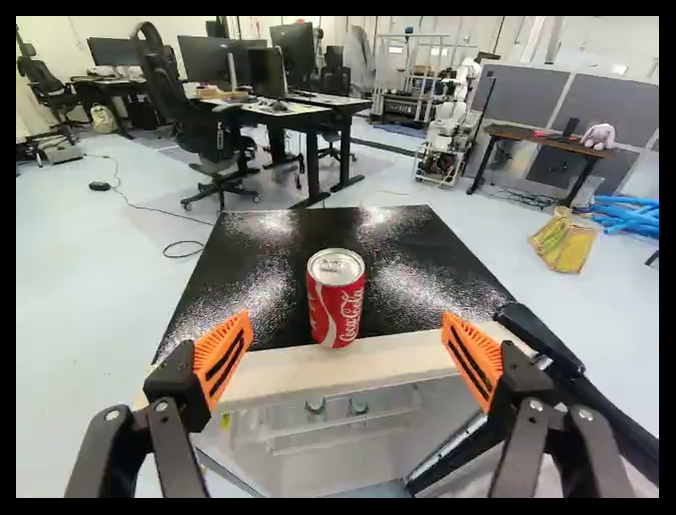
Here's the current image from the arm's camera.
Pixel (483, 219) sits 2.29 m from the camera.
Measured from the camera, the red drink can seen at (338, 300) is 0.23 m away.
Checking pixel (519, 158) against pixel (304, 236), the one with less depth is pixel (304, 236).
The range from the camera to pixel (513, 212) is 2.44 m.
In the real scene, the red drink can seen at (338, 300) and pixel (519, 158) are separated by 3.40 m, point to point.
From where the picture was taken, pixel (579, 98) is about 2.28 m away.
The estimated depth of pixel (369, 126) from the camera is 5.25 m.
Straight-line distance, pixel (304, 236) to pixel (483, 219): 2.34 m.
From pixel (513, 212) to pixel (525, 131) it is 0.83 m.
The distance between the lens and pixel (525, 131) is 2.41 m.
